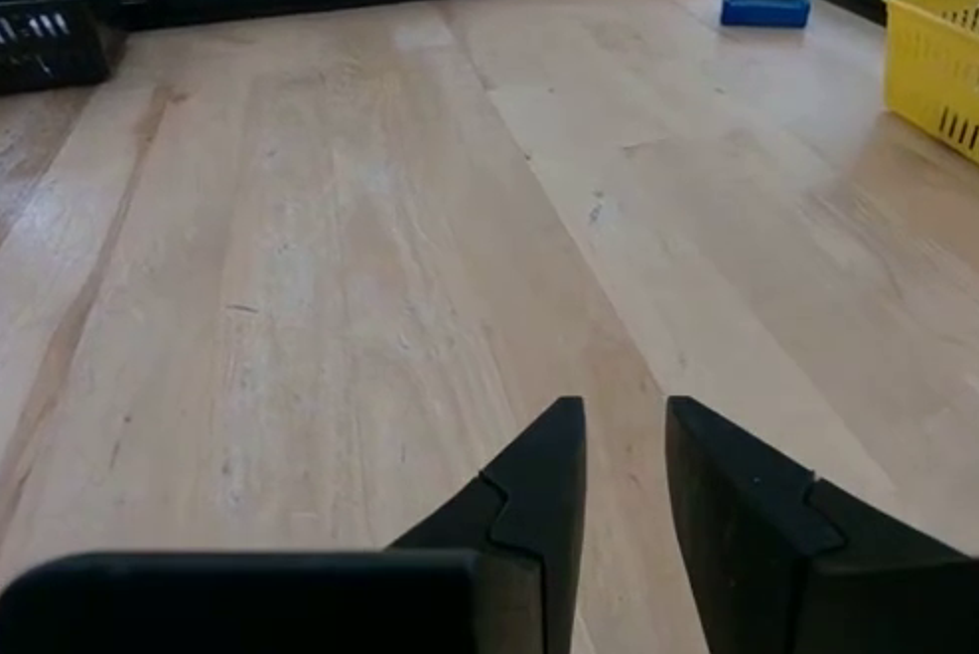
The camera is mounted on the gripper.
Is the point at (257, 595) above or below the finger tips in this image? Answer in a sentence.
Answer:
In the image, the point at (257, 595) is below the finger tips.
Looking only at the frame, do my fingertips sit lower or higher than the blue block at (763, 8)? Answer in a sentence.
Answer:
The fingertips are lower in the frame.
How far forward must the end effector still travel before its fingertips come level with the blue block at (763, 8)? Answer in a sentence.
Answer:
The gripper's remaining advance to be level with the blue block at (763, 8) is 41.4 centimetres.
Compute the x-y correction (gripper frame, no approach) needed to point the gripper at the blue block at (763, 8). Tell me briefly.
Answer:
Move 13.2 centimetres to the right and 9.5 centimetres up.
